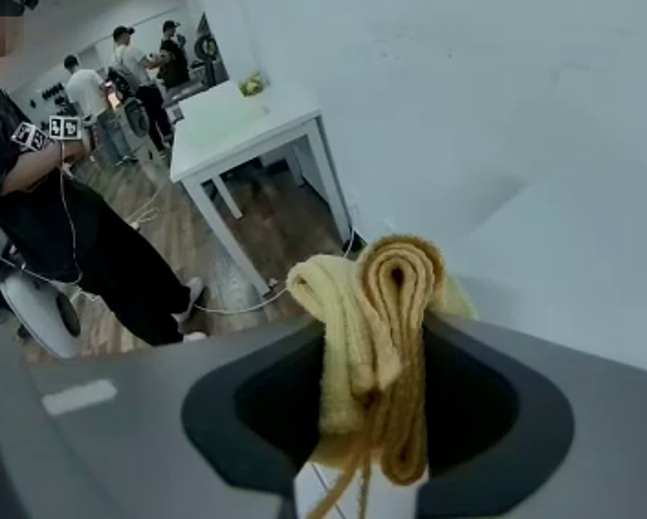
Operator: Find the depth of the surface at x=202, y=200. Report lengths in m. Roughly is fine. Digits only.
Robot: 1.03
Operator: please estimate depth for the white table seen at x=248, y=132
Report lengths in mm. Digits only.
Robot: 985
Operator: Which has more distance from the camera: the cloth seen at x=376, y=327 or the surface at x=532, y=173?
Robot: surface at x=532, y=173
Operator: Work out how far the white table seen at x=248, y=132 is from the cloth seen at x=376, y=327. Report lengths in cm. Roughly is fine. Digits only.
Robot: 106
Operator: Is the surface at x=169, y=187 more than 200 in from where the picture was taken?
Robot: Nope
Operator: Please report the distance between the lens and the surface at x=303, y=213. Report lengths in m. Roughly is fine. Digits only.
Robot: 1.84
